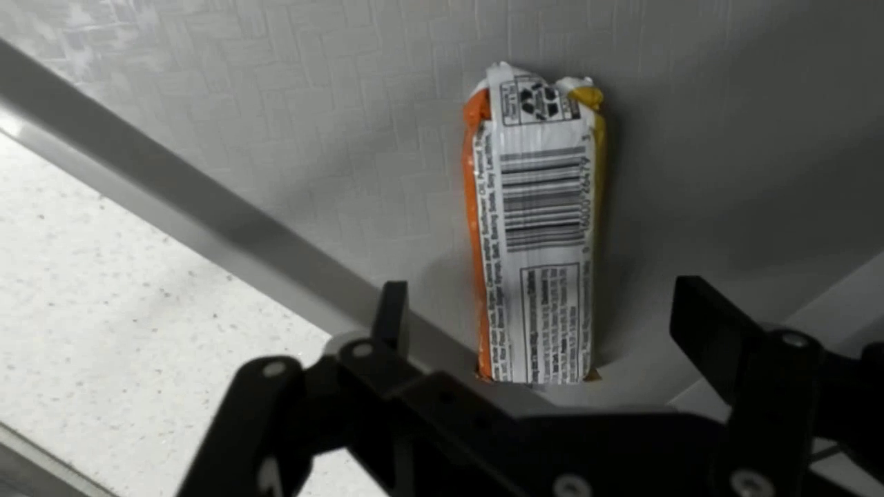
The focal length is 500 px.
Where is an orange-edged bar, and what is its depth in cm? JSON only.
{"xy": [541, 227], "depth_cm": 15.7}
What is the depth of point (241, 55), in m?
0.161
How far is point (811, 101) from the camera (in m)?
0.159
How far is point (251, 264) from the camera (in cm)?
17.9
